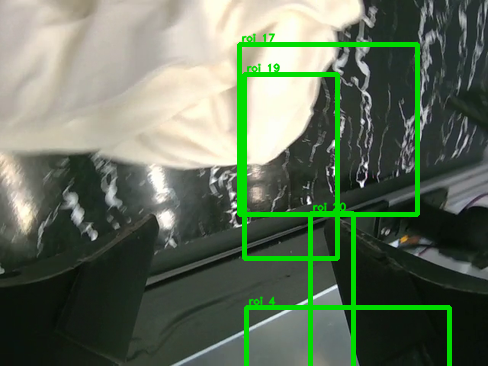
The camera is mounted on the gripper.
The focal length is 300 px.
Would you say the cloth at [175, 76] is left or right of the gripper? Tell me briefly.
From what I can see, left.

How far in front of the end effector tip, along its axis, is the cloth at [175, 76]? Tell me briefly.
Around 144 mm forward.

